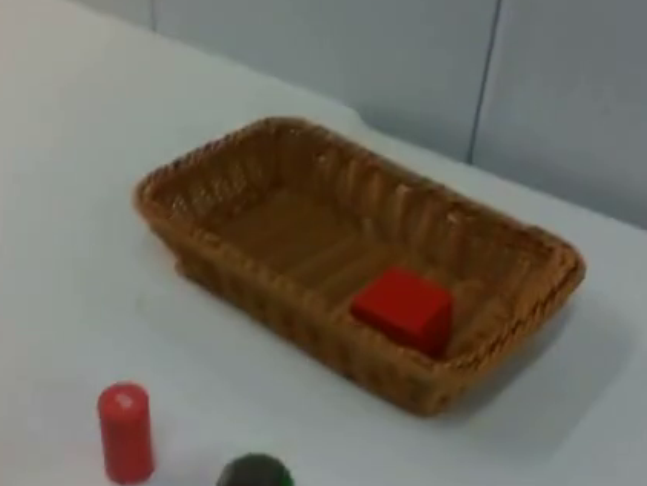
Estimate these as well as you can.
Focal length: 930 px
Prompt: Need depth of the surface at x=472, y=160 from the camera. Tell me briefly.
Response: Maybe 35.8 inches.

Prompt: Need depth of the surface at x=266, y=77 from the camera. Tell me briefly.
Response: Maybe 39.3 inches.

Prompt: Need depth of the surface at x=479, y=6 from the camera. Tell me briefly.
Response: Maybe 32.7 inches.

